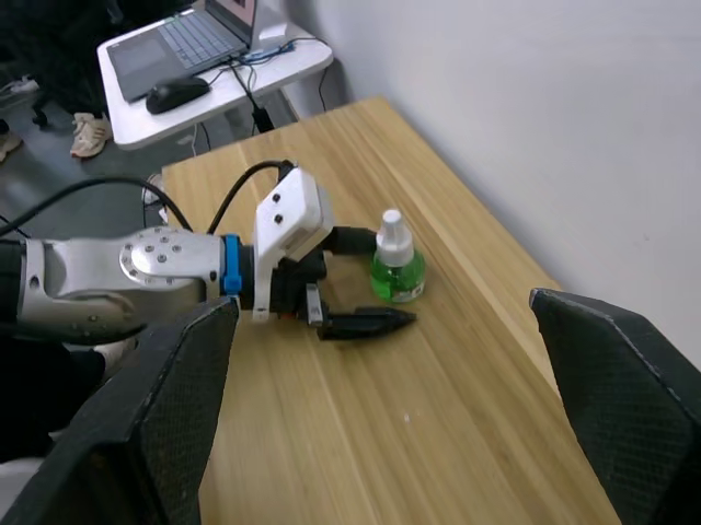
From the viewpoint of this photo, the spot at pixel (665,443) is 6.3 centimeters away.
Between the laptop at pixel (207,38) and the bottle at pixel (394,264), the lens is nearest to the bottle.
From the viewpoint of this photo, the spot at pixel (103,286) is 26.6 centimeters away.
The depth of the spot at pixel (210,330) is 8.8 centimeters.
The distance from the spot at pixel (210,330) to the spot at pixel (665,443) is 8.0 centimeters.
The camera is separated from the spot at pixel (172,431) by 6.8 centimeters.
